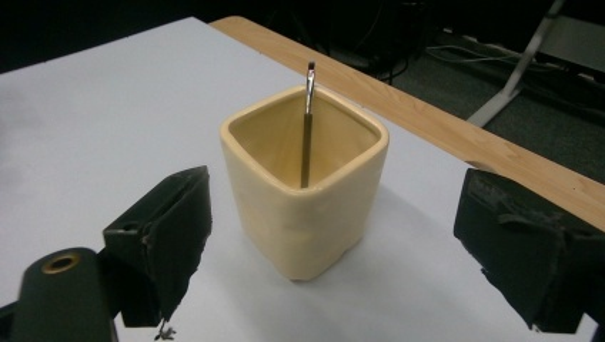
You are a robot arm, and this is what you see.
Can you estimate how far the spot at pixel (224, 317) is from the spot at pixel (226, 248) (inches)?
2.1 inches.
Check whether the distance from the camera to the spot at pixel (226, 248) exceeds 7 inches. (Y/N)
Y.
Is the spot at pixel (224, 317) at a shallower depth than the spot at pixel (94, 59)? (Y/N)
Y.
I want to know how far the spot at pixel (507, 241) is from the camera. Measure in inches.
2.9 inches.
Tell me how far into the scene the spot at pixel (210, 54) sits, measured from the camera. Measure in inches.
18.9 inches.
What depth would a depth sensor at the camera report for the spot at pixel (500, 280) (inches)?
3.0 inches.
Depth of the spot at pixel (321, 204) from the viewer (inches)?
6.4 inches.
